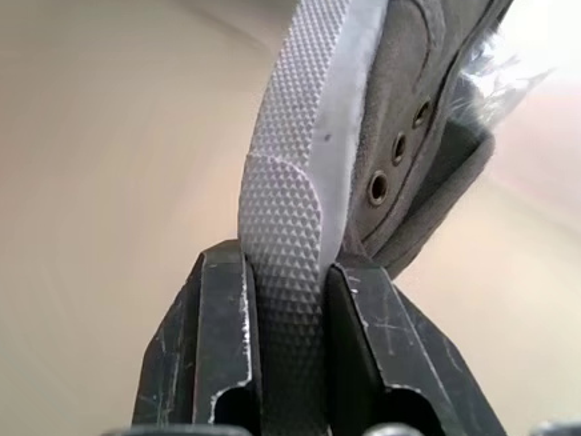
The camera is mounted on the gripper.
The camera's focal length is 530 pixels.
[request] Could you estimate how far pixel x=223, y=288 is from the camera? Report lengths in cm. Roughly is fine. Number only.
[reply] 7
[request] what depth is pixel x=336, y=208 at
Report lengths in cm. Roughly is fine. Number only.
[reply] 8
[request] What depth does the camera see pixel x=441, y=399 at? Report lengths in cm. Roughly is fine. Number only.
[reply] 6
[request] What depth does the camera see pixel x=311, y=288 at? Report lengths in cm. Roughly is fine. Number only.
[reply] 8
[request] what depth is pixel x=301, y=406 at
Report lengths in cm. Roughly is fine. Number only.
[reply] 8
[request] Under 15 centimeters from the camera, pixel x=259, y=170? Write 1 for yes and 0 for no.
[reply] 1
